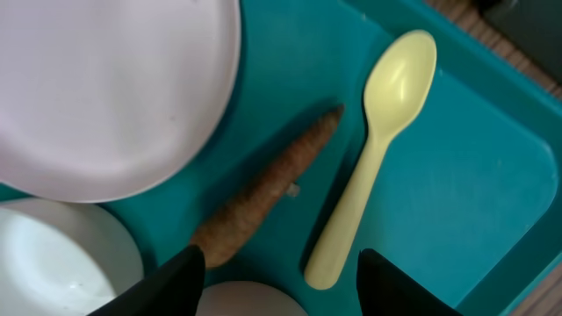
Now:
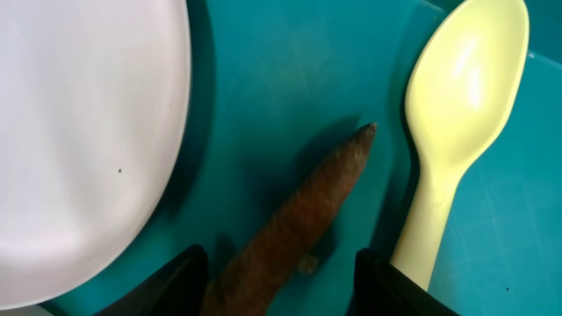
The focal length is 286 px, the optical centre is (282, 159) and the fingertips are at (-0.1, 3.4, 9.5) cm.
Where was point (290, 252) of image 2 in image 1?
[286, 177]
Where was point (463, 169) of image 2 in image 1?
[392, 137]
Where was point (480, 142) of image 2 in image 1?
[403, 122]
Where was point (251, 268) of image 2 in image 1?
[261, 185]
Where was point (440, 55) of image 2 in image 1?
[385, 68]
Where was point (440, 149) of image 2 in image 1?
[380, 123]
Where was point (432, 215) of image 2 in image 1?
[371, 164]
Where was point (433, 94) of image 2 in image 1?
[379, 90]
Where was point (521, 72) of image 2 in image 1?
[431, 82]
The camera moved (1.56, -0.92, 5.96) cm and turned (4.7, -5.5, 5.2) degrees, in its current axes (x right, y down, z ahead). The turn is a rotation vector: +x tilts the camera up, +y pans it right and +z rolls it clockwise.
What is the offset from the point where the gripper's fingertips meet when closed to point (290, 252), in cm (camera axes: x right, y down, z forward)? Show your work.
Match in image 1: (286, 177)
Lens distortion: small
Corrected for the turn = (286, 177) rotated by (-4.7, 5.5, -5.2) degrees = (316, 199)
Parallax in y = 199 - 252 = -53 px
Pixels from centre = 199 - 159 = 40 px
Depth = (focal length · move down - pixels from centre · move ahead) / parallax = (286 · (-0.92) - 40 · 5.96) / (-53) = (-263.12 - 238.4) / (-53) = -501.52 / (-53) = 9.5 cm
Right of the camera = (x - centre x) · depth / focal length = (290 - 282) · 9.5 / 286 = 0.3 cm
Down from the camera = (y - centre y) · depth / focal length = (252 - 159) · 9.5 / 286 = 3.1 cm
From the fingertips = (right, down, depth) - fingertips = (0.3, 3.1, 9.5) - (-0.1, 3.4, 9.5) = (0.4, -0.3, 0.0) cm
Between the fingers? yes
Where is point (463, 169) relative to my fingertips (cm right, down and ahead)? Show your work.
Match in image 1: (392, 137)
Lens distortion: small
Corrected for the turn = (392, 137) rotated by (-4.7, 5.5, -5.2) degrees = (423, 149)
Parallax in x = 423 - 463 = -40 px
Pixels from centre = 423 - 282 = 141 px
Depth = (focal length · move right - pixels from centre · move ahead) / parallax = (286 · 1.56 - 141 · 5.96) / (-40) = (446.16 - 840.36) / (-40) = -394.2 / (-40) = 9.9 cm
Right of the camera = (x - centre x) · depth / focal length = (463 - 282) · 9.9 / 286 = 6.3 cm
Down from the camera = (y - centre y) · depth / focal length = (169 - 159) · 9.9 / 286 = 0.3 cm
From the fingertips = (right, down, depth) - fingertips = (6.3, 0.3, 9.9) - (-0.1, 3.4, 9.5) = (6.4, -3.1, 0.4) cm
Between the fingers? no
